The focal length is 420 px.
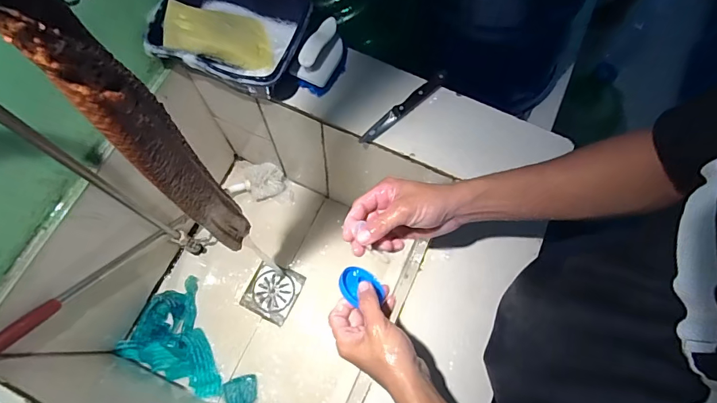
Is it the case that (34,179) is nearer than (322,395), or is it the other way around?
(34,179)

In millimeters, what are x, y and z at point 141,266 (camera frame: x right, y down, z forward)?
(-452, 136, 868)

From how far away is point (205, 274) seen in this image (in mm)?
906

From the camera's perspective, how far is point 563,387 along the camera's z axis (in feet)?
1.013

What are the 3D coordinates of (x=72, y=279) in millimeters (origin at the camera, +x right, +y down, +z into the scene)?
(-494, 136, 721)

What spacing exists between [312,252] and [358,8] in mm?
497

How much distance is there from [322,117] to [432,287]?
29.6cm

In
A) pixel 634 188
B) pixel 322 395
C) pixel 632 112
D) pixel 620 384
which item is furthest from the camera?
pixel 632 112

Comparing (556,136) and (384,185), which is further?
(556,136)

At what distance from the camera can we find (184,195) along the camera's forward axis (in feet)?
1.285

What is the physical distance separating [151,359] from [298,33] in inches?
27.52

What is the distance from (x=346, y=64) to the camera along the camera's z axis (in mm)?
660

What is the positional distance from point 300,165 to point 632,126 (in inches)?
54.23

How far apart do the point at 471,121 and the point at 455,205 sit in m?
0.238

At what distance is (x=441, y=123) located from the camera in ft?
2.056

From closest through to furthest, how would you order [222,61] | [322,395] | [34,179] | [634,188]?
[634,188] → [34,179] → [222,61] → [322,395]

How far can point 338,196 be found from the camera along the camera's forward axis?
3.124 feet

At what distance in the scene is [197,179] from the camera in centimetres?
39.7

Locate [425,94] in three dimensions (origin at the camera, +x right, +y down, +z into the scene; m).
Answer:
(0.103, -0.164, 0.639)

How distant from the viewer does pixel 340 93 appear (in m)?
0.639

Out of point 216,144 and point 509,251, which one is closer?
point 509,251

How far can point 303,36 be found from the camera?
1.939 ft

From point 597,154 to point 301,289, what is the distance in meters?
0.653
